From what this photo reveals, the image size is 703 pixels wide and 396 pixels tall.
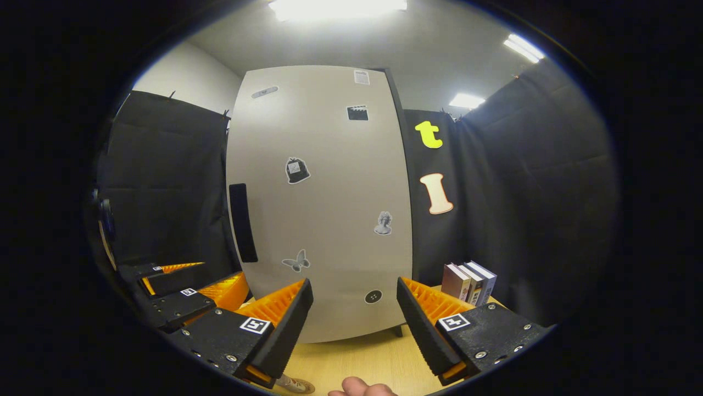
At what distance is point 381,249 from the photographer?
1.086 ft

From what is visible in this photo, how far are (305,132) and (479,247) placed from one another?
1099 millimetres

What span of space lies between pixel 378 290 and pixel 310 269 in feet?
0.521

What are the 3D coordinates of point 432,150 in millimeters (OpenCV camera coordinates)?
(566, -408, 1098)

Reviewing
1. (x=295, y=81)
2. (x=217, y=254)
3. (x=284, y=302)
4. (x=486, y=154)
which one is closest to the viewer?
(x=284, y=302)

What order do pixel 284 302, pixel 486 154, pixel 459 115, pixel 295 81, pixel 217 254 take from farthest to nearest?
pixel 459 115, pixel 486 154, pixel 217 254, pixel 295 81, pixel 284 302

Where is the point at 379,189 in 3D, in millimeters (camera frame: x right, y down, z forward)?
(51, -27, 328)

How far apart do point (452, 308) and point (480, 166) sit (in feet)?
3.795

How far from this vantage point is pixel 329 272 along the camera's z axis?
295 mm

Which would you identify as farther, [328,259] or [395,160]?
[395,160]

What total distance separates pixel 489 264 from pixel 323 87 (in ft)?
3.871

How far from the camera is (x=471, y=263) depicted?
1.553 ft

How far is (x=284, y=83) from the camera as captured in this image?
25.9cm

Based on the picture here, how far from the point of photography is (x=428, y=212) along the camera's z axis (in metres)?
0.973

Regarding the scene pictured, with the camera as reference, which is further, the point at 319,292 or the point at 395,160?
the point at 395,160

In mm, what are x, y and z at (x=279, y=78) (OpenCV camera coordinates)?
(-153, -294, 253)

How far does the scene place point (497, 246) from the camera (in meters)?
0.705

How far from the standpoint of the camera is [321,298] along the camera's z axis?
28.6 centimetres

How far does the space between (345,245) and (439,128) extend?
1.332 m

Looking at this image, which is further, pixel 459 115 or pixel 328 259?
pixel 459 115

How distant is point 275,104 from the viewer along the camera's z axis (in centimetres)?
25.8

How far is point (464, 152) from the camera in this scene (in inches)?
39.63

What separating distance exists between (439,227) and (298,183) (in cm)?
92.4
